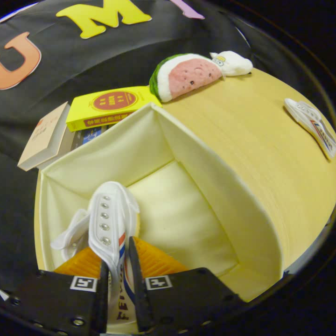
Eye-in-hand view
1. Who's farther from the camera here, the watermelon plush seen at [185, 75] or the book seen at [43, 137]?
the watermelon plush
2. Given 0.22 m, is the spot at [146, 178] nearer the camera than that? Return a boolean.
false
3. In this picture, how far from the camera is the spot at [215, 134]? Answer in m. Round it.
~0.34 m
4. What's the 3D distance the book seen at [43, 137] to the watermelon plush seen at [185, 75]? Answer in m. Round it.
~0.47 m
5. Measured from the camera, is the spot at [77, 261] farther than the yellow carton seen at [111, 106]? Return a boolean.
false
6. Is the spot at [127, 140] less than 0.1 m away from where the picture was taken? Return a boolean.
false
